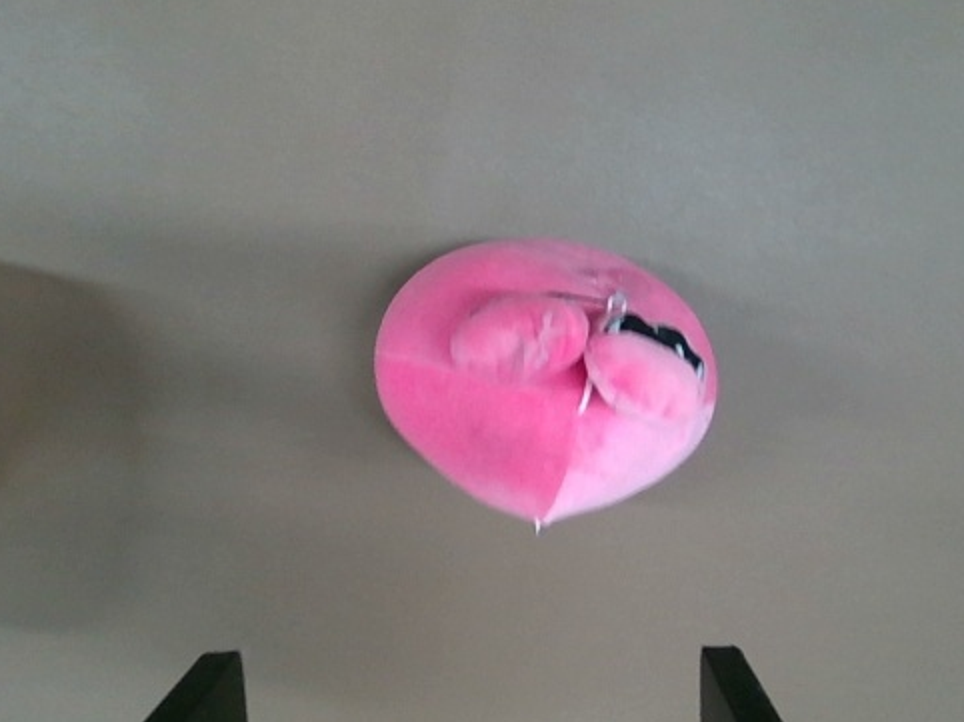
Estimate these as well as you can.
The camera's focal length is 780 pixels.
* **pre-approach end effector alignment for the hot-pink toy (metres; count right and up as positive):** [0.02, 0.05]
* **the hot-pink toy forward separation from the jaw tips along the tool axis (metres):** 0.17
